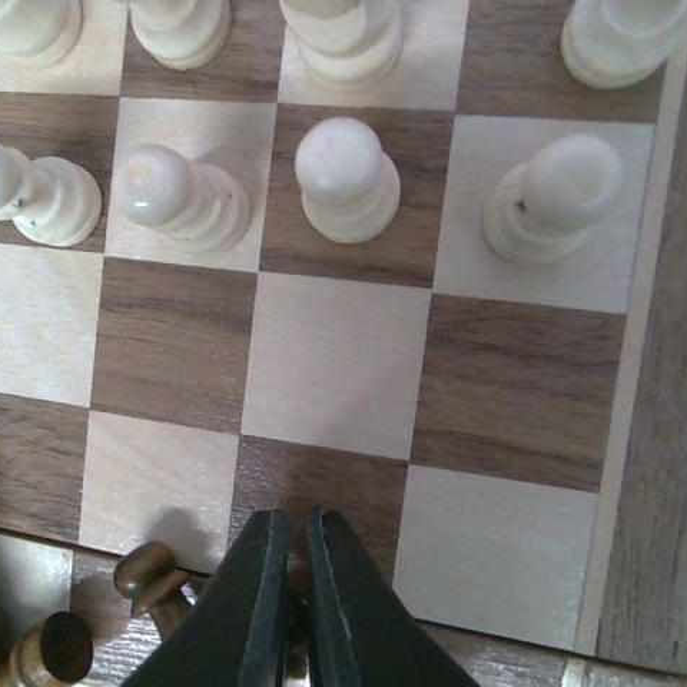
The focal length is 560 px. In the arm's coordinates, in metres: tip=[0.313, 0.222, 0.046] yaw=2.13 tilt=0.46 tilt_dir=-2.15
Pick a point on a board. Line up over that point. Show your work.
Board: pixel (135, 392)
Spot straight below the gripper: (295, 545)
Offset right in the picture ≈ -0.033 m
Offset up in the picture ≈ 0.024 m
Picture right, in the arm's axes = (cos(yaw), sin(yaw)) = (cos(2.13), sin(2.13)) = (-0.531, 0.848)
Picture up, in the arm's axes = (-sin(yaw), cos(yaw)) = (-0.848, -0.531)
Move = offset right * picture right + offset up * picture up = -0.033 * (-0.531, 0.848) + 0.024 * (-0.848, -0.531) = (-0.003, -0.041) m
Goal = tip + move = (0.313, 0.222) + (-0.003, -0.041) = (0.310, 0.181) m
Distance to move = sqrt((-0.003)^2 + (-0.041)^2) = 0.041 m
Lined up before the move (within 0.02 m)? 0.041 >= 0.02, so no
